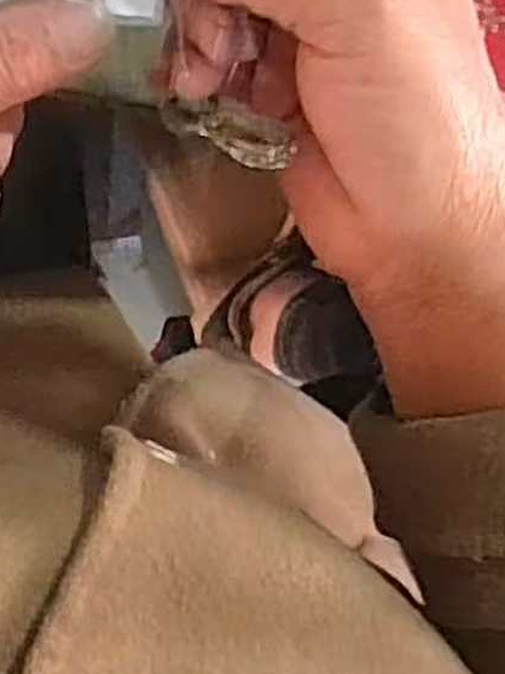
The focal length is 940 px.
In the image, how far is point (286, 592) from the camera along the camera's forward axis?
9.71 inches

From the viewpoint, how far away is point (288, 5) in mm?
220

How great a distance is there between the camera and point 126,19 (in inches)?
9.50

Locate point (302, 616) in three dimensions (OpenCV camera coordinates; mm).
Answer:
(12, 73, 248)

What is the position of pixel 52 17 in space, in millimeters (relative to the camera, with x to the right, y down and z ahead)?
(-52, -83, 237)

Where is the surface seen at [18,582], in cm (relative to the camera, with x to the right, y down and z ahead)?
(-5.5, 5.8, 21.6)

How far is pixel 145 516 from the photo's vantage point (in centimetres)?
23.2

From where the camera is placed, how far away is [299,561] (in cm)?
25.1

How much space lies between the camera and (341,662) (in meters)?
0.25

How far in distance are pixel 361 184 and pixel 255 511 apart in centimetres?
9.0

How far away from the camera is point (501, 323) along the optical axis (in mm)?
247

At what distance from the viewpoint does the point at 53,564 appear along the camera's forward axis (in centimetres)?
22.3

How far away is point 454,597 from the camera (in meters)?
0.28
